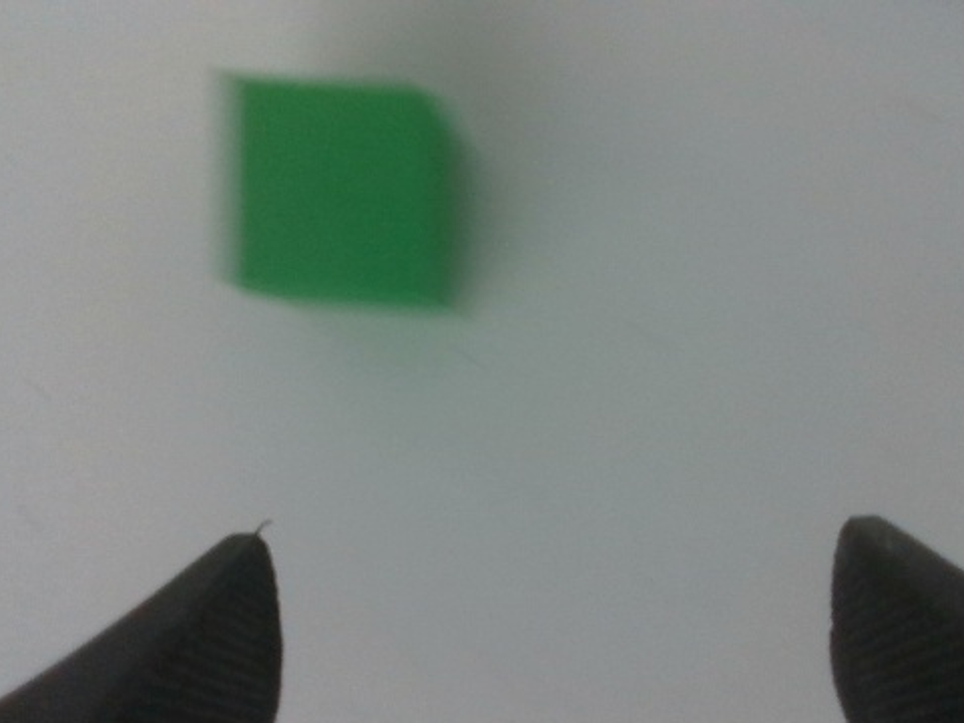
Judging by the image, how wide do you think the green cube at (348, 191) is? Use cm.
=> The green cube at (348, 191): about 4.9 centimetres.
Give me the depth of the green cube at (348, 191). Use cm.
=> 20.5 centimetres, roughly.
